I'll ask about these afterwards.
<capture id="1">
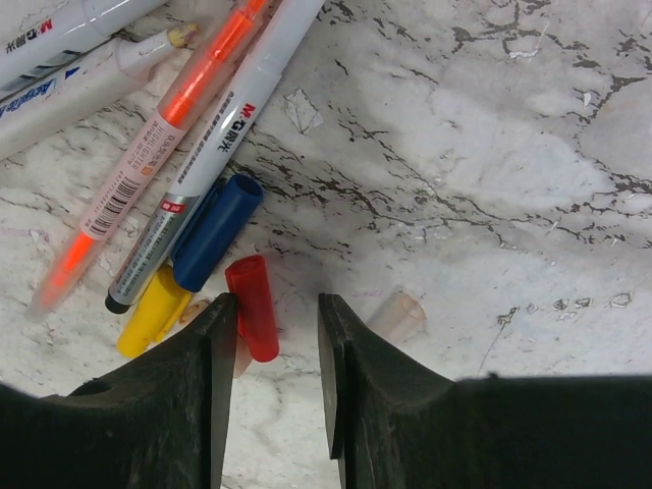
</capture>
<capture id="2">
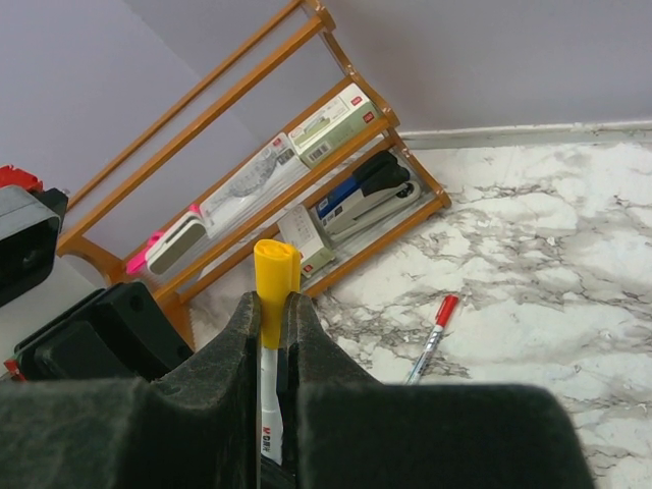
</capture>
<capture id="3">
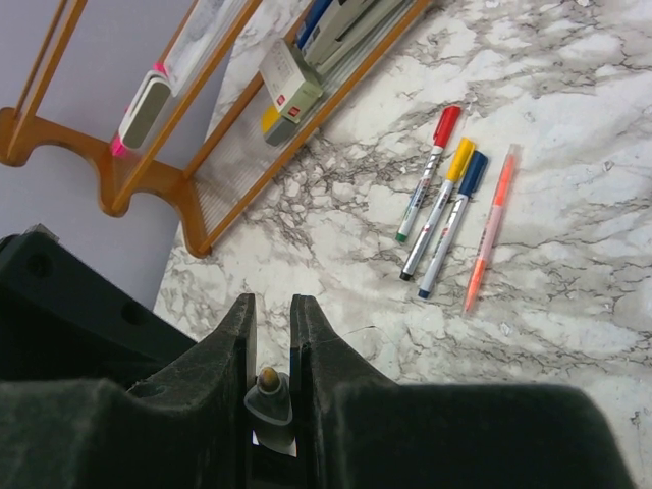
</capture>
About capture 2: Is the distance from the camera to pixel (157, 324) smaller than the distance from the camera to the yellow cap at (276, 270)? No.
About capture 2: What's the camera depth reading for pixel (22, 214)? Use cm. 16.2
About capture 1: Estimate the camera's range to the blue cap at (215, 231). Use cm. 13.0
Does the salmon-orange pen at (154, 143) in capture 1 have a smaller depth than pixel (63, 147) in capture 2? Yes.
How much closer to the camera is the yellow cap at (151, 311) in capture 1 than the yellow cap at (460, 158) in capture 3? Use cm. 26.9
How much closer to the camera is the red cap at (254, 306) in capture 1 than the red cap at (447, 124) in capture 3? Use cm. 28.8
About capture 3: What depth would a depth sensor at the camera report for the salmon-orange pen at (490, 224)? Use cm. 38.4
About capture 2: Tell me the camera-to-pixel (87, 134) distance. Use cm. 70.7
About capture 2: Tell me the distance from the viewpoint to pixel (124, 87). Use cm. 74.7
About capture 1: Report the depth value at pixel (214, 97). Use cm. 11.4
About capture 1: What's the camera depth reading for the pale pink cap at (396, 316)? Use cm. 15.8
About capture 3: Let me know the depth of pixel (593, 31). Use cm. 37.1
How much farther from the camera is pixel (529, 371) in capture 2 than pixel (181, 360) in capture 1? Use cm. 38.4
